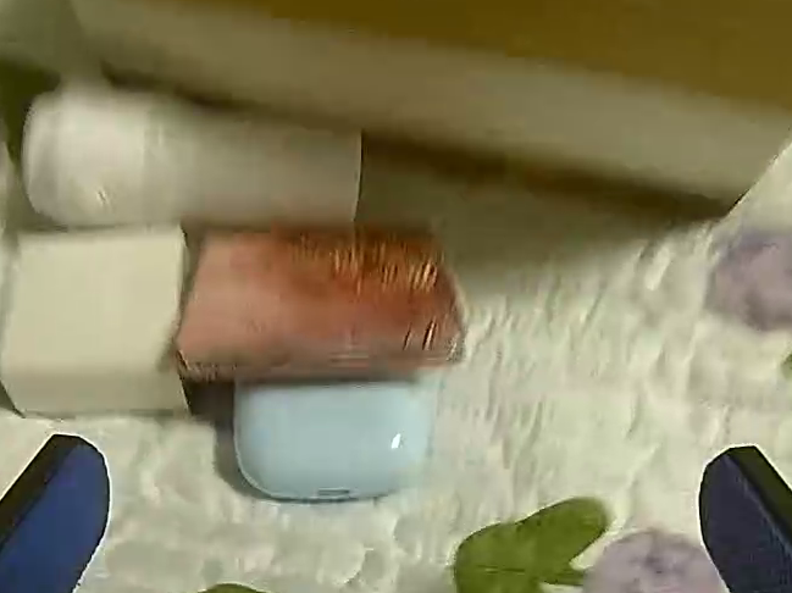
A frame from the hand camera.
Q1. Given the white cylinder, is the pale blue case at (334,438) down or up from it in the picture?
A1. down

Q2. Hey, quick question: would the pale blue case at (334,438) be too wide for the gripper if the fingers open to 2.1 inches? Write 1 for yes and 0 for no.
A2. 0

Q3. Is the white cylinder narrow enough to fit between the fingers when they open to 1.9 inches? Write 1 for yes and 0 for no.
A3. 1

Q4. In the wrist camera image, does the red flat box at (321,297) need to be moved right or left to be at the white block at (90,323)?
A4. left

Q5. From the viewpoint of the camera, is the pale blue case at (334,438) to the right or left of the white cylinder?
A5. right

